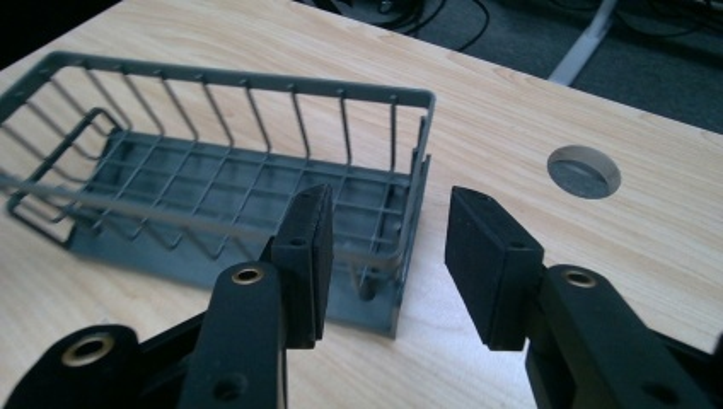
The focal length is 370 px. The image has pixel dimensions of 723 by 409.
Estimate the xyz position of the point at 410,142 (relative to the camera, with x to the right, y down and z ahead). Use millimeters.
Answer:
(39, -49, 294)

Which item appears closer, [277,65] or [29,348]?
[29,348]

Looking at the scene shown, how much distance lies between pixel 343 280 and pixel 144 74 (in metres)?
0.164

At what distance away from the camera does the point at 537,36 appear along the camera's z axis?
4.506 feet

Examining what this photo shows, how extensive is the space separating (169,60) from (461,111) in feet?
0.962

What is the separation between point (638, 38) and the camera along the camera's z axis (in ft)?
4.412

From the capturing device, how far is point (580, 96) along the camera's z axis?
0.310 m

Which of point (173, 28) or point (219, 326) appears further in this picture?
point (173, 28)

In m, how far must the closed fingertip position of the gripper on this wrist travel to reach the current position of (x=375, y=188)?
0.118

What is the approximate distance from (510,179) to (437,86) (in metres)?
0.113

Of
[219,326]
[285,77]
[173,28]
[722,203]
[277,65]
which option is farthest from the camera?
[173,28]

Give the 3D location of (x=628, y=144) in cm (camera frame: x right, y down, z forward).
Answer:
(20.4, -4.6, 28.0)

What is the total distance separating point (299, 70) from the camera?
1.154 ft

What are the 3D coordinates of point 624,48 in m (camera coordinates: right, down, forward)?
(0.948, -0.559, 1.321)

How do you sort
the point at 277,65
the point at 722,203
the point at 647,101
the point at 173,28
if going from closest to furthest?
the point at 722,203 → the point at 277,65 → the point at 173,28 → the point at 647,101

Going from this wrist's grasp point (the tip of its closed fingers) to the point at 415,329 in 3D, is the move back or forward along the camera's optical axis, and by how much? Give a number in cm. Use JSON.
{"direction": "forward", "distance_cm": 10.3}

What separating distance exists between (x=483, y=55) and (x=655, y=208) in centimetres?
123.6

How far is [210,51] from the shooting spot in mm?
377

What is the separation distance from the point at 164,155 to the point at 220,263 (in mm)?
89

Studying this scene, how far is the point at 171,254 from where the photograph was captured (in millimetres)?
234

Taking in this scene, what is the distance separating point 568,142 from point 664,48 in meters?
1.465

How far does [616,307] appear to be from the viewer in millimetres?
61

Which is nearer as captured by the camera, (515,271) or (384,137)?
(515,271)

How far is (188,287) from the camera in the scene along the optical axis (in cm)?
24.0

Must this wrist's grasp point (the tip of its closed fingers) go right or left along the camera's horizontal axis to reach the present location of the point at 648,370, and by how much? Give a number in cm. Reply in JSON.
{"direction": "right", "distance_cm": 3.0}

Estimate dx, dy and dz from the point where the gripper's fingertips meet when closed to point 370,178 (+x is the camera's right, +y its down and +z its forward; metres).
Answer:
(-0.003, -0.023, 0.117)

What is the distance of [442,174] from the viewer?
0.275 m
